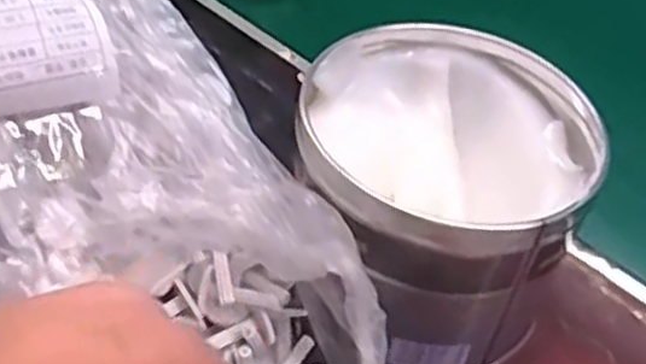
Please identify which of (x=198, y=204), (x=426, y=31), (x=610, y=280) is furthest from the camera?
(x=610, y=280)

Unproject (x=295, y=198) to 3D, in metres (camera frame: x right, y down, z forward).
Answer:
(-0.011, 0.006, 0.324)

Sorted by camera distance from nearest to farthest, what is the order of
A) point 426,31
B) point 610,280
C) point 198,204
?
point 198,204 < point 426,31 < point 610,280

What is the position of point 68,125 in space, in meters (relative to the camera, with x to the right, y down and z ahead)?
(-0.099, -0.022, 0.327)

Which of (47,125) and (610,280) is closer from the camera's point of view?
(47,125)

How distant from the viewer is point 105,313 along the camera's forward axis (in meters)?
0.235

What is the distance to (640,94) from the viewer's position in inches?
32.45

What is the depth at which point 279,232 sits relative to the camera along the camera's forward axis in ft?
1.029

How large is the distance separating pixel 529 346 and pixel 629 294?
0.075 metres

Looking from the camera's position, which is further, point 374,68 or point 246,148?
point 374,68

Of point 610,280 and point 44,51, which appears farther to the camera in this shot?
point 610,280

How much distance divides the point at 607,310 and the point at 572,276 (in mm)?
22

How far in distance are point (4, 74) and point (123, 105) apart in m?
0.048

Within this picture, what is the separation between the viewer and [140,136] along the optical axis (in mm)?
339

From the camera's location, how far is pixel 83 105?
0.330 meters

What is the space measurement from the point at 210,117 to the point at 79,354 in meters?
0.137

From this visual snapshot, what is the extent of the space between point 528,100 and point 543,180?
0.038m

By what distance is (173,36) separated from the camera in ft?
1.285

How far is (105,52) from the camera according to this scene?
0.330 metres

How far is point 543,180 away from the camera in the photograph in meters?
0.387

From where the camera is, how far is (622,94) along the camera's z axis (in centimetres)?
83.2

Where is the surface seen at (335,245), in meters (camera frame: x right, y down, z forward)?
(0.004, 0.024, 0.329)

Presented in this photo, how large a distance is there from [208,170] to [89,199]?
0.157ft
